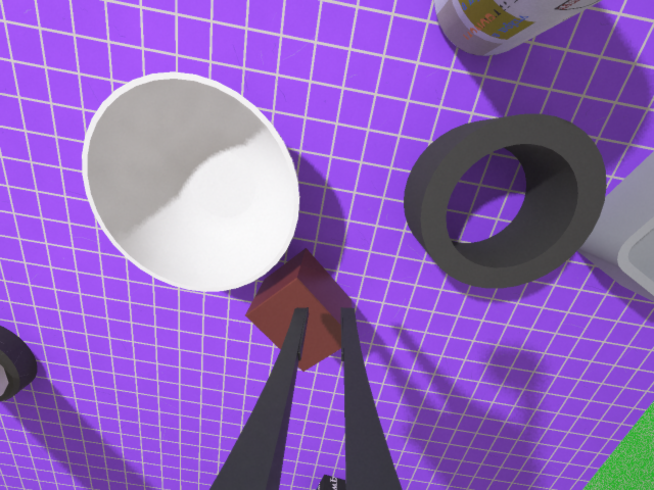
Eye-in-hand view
Q1. the depth at the bowl @ [190, 182]? Reply in plain English.
A1. Somewhere near 213 mm.

Q2. Compared with the surface at [226, 63], is the surface at [521, 394] closer to the camera?
A2. no

Q3. dist the block @ [301, 291] to the bowl @ [190, 182]? Reply in plain English.
A3. The distance is about 122 mm.

Q4. Work out whether the block @ [301, 291] or the surface at [242, 317] is the more distant one. Reply in plain English.
A4. The farther one is the surface at [242, 317].

